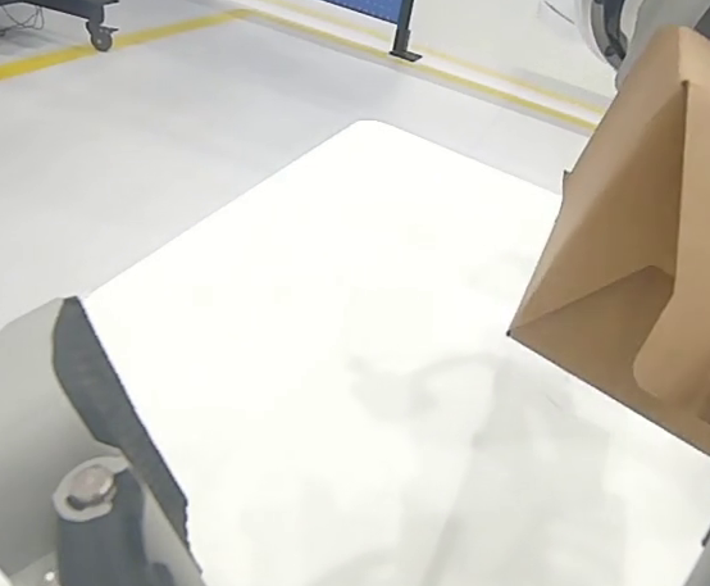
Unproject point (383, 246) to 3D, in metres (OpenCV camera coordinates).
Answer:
(0.024, -0.038, 0.517)

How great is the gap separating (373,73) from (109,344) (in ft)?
9.047

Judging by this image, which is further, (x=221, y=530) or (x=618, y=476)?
(x=618, y=476)

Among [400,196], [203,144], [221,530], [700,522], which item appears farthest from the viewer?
[203,144]

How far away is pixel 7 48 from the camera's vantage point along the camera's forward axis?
7.606ft

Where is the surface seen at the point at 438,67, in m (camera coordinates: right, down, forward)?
(0.430, -1.159, 3.161)

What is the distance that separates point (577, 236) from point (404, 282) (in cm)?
34.0

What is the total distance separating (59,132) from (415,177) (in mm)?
1590

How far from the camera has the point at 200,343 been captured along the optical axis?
0.387m

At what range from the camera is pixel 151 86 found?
7.499 ft

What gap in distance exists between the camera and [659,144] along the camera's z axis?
0.413ft

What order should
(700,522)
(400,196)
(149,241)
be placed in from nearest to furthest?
(700,522)
(400,196)
(149,241)

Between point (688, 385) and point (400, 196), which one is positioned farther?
point (400, 196)

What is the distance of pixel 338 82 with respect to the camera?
106.86 inches

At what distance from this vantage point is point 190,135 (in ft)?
6.681

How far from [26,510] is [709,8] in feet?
0.753

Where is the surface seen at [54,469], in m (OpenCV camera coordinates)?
(-0.039, 0.023, 0.084)

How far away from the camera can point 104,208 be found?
1.617 meters

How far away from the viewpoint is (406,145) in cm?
69.4

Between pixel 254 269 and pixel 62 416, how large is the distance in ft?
1.226

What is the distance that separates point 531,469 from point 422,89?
8.970ft

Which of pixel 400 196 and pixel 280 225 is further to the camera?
pixel 400 196

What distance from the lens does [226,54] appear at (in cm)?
270.9
